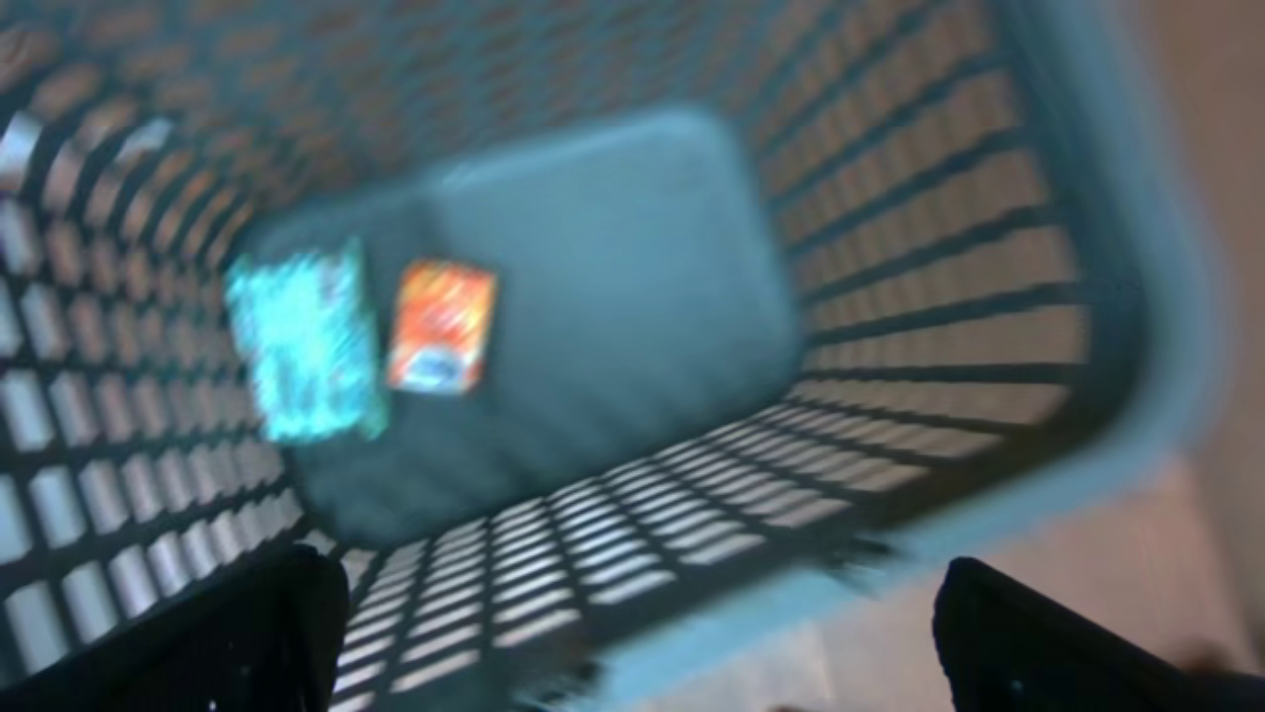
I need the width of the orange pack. Probably around 55 millimetres.
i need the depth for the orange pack Close to 405 millimetres.
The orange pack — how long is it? Roughly 82 millimetres.
